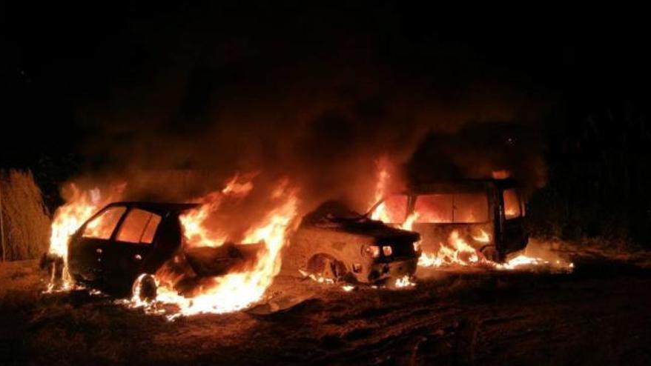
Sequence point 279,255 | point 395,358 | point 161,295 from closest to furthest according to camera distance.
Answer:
point 395,358
point 161,295
point 279,255

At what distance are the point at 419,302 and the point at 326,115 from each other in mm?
6485

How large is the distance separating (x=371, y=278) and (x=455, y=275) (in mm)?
2161

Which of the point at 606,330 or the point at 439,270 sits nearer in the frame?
the point at 606,330

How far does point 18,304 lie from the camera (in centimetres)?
829

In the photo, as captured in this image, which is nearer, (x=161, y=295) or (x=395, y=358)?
(x=395, y=358)

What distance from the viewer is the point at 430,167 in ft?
41.4

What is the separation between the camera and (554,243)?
593 inches

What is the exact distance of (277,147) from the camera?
13.5 metres

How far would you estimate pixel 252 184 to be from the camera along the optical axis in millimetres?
10188

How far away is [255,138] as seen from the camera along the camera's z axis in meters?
14.1

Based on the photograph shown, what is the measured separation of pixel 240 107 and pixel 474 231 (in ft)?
21.9

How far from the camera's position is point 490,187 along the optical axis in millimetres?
10719

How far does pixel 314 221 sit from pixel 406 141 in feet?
14.5

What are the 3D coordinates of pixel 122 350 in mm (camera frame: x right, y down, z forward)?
(-2173, 1791, 6275)

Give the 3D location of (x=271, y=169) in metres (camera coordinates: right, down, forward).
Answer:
(-1.14, -0.29, 12.37)

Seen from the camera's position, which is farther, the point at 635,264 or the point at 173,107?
the point at 173,107

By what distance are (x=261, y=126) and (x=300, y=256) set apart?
493 cm

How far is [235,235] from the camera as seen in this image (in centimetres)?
892

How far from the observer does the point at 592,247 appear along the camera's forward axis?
14.5 metres

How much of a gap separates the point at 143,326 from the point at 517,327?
15.1 ft

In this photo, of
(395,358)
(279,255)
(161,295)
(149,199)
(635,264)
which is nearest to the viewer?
(395,358)

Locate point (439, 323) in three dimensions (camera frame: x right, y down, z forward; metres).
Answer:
(1.44, 1.78, 7.40)
